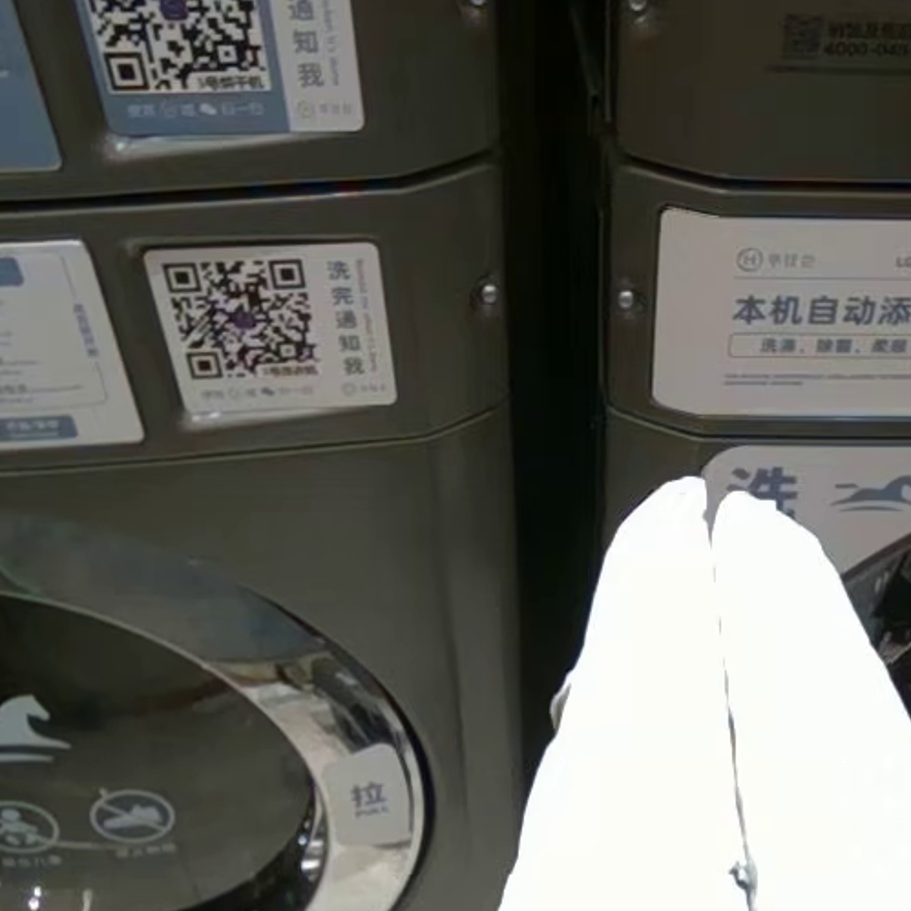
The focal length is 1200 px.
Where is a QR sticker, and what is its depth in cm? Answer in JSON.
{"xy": [148, 46], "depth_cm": 44.5}
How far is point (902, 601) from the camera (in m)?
0.697
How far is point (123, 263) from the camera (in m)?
0.506
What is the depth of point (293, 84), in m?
0.462
